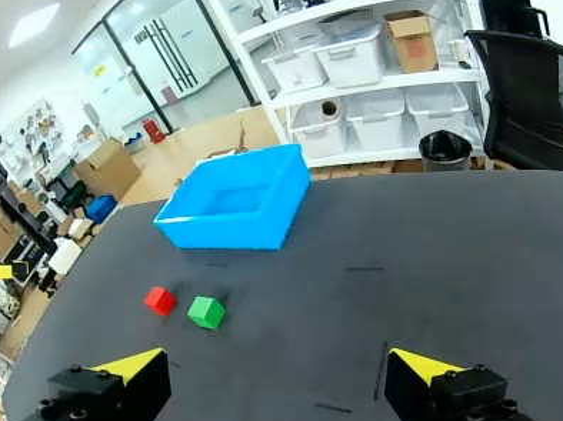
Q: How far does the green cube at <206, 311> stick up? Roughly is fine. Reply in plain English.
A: Its top is 27 millimetres up.
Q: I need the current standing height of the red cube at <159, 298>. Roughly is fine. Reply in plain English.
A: I'd say 27 millimetres.
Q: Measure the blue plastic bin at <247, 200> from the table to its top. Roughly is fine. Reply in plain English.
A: Its top is 72 millimetres up.
